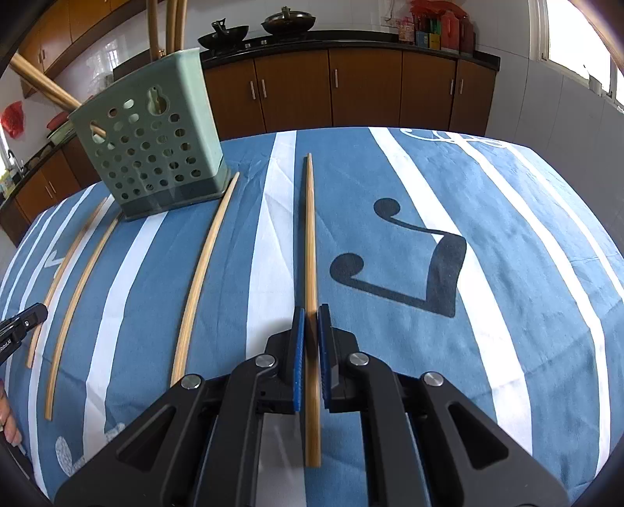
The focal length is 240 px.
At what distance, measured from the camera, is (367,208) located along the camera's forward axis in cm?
18.5

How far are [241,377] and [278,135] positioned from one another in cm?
30.2

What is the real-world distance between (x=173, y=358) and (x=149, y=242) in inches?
4.53

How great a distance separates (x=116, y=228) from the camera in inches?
7.94

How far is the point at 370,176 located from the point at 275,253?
12.1 centimetres

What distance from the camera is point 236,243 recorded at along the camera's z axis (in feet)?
0.555

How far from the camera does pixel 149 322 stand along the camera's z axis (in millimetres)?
129

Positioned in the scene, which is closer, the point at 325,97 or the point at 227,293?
the point at 227,293

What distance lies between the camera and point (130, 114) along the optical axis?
0.411 ft

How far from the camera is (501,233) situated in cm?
15.7

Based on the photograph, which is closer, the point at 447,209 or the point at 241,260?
the point at 241,260

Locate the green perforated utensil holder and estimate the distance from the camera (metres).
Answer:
(155, 144), 0.155 metres

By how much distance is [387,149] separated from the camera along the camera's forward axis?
252 mm

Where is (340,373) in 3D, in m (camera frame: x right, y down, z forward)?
(0.010, 0.042, 0.076)

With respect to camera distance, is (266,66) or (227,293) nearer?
(227,293)

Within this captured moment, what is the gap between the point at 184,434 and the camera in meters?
0.044

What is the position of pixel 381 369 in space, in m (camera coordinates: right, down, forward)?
(0.024, 0.039, 0.072)

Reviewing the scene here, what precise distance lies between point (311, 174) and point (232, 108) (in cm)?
115.6
